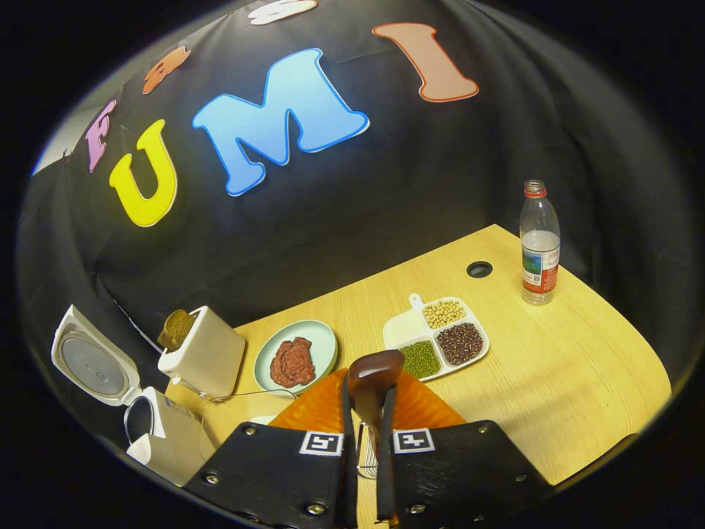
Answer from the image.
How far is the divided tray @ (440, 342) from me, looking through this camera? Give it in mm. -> 333mm
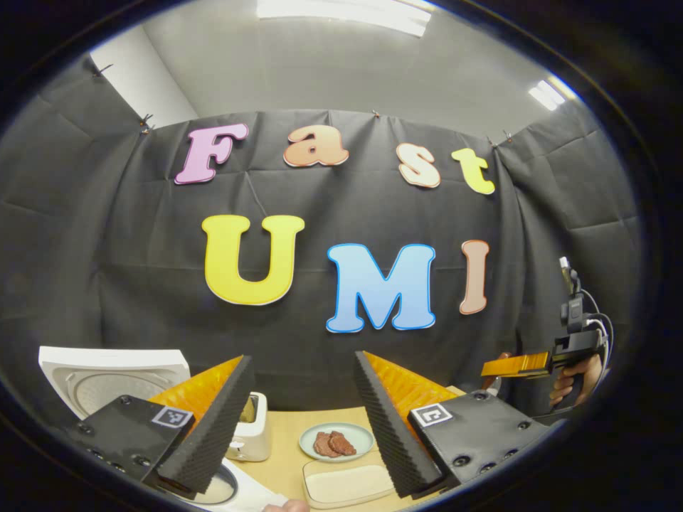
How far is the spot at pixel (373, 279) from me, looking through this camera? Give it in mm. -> 697mm
